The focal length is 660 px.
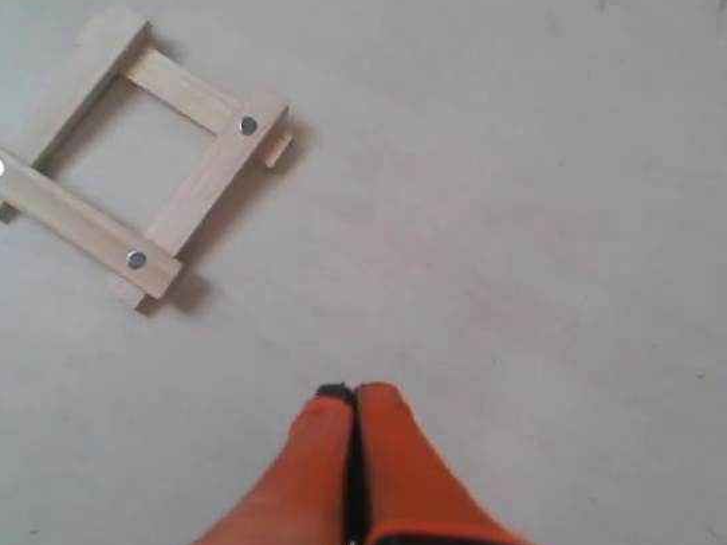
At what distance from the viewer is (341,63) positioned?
32.2 cm

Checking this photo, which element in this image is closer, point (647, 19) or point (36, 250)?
point (36, 250)

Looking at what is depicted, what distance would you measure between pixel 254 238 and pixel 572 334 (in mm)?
151

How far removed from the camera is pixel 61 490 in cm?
28.3

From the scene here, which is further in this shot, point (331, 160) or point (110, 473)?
point (331, 160)

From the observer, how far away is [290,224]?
12.11 inches

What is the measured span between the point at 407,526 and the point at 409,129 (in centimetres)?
26.2

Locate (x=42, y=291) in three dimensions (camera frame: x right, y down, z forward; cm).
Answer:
(-14.4, 0.9, 29.9)

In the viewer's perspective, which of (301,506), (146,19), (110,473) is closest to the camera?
(301,506)

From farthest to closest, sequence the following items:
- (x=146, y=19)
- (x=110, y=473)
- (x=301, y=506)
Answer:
1. (x=146, y=19)
2. (x=110, y=473)
3. (x=301, y=506)

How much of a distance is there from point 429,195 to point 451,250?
0.093ft

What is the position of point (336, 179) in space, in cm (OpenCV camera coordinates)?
(-1.3, -4.4, 31.2)

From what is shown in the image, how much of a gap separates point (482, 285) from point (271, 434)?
11.5cm

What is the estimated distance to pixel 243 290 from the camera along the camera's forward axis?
302mm

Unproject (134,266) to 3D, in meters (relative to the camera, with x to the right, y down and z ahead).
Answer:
(-0.099, -0.003, 0.286)

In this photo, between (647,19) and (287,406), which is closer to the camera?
(287,406)

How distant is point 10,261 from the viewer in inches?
11.86

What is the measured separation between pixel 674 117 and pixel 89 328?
290mm

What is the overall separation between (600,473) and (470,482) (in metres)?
0.06

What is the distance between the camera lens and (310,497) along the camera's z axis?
0.08 metres

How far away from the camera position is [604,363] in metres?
0.30

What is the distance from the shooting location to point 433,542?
7.1 cm

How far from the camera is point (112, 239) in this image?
0.29 m
